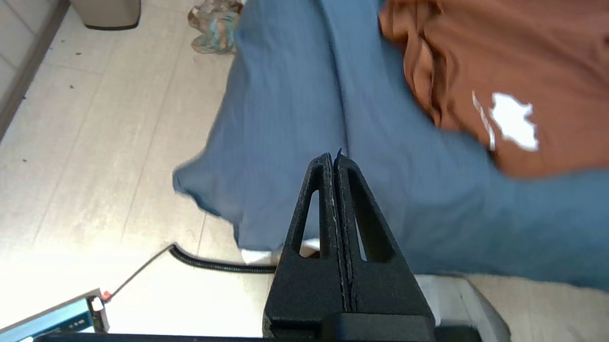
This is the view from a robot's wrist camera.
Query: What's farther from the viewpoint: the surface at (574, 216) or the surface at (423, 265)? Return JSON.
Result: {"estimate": "surface at (423, 265)"}
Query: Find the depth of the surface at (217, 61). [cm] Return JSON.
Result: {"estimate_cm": 112.2}
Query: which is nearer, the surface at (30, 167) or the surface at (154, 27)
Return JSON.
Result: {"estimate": "surface at (30, 167)"}
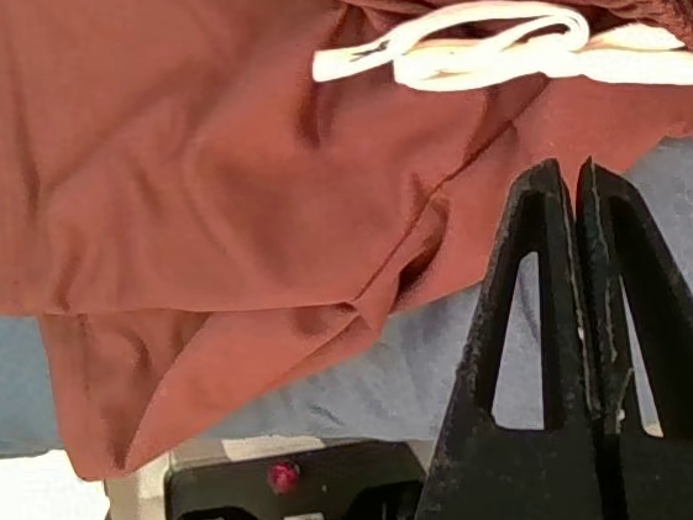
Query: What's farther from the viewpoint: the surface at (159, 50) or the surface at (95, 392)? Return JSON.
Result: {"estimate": "surface at (95, 392)"}
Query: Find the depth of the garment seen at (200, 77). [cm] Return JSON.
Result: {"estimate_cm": 34.6}
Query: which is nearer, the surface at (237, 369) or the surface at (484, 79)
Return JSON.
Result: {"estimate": "surface at (484, 79)"}
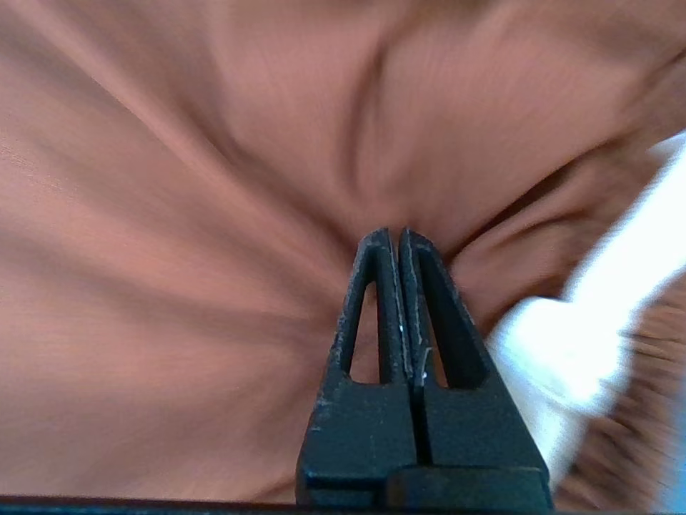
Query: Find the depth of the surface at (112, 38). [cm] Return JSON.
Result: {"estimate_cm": 12.5}
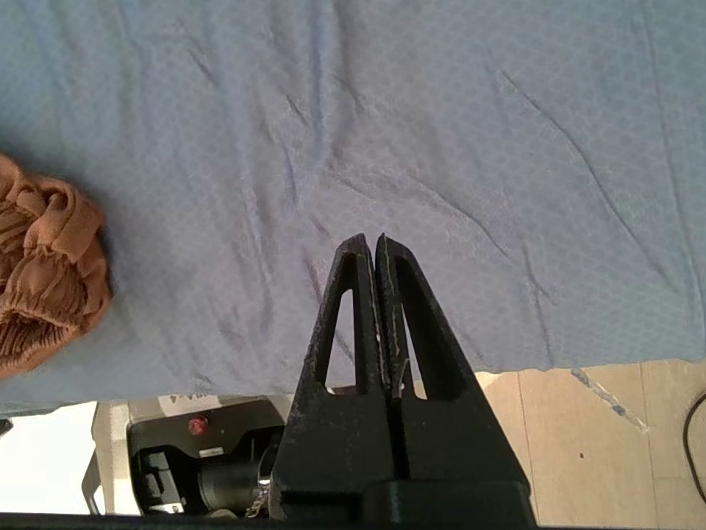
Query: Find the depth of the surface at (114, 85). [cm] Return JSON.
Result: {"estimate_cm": 30.3}
